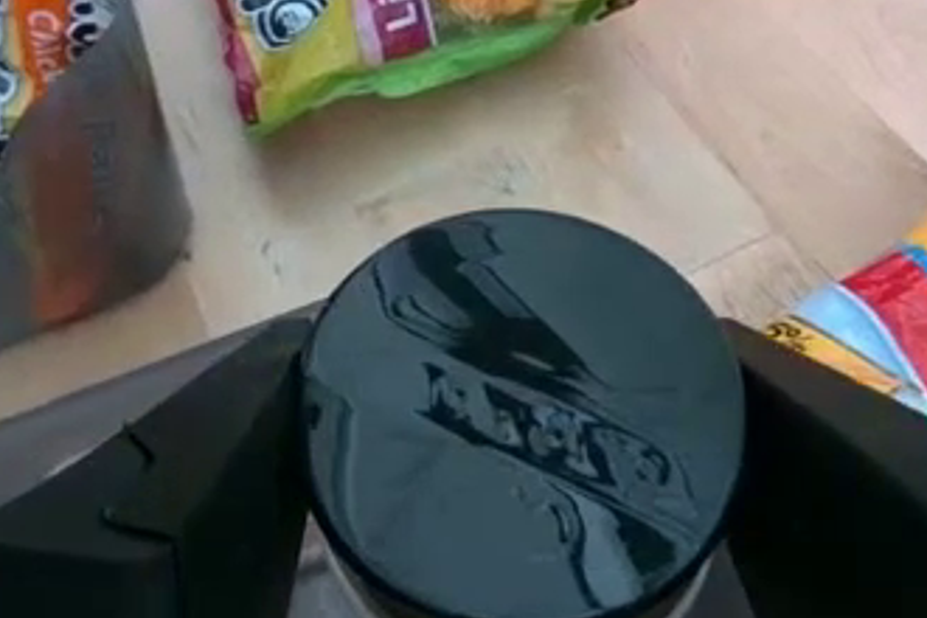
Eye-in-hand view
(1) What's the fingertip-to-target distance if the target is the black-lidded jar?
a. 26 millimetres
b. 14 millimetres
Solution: a. 26 millimetres
